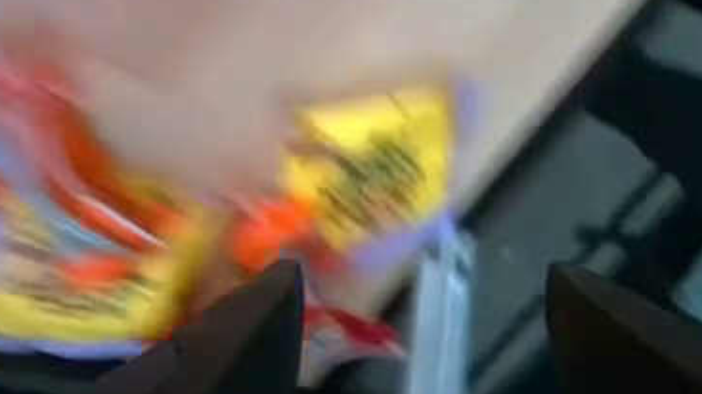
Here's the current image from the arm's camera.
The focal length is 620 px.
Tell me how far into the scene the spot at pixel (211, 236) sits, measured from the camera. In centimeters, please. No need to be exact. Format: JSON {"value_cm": 23}
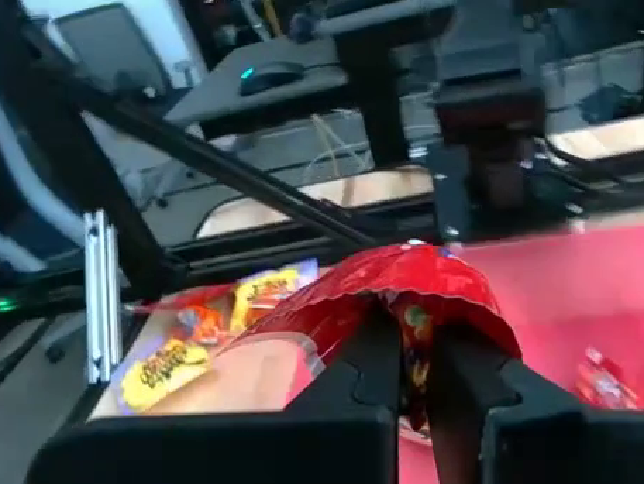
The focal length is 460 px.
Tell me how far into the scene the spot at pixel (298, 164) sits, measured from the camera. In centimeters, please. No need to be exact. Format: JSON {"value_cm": 301}
